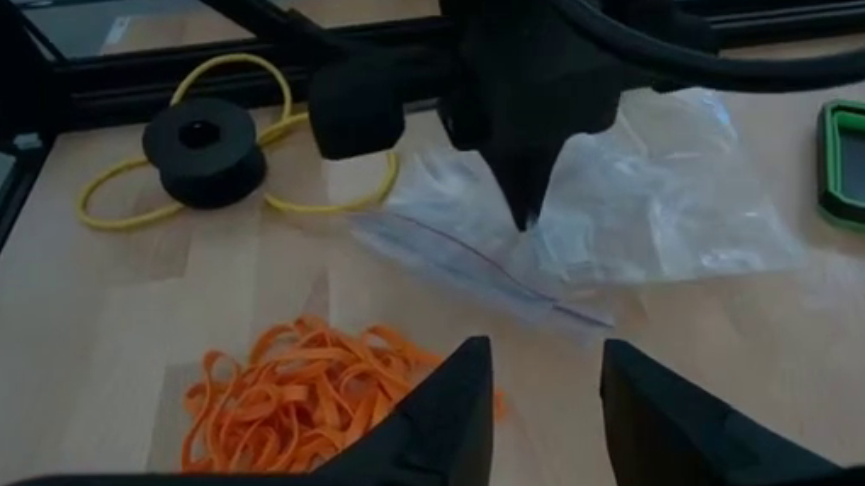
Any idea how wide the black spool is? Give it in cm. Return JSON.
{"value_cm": 6}
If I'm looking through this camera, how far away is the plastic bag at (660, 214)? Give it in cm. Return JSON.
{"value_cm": 34}
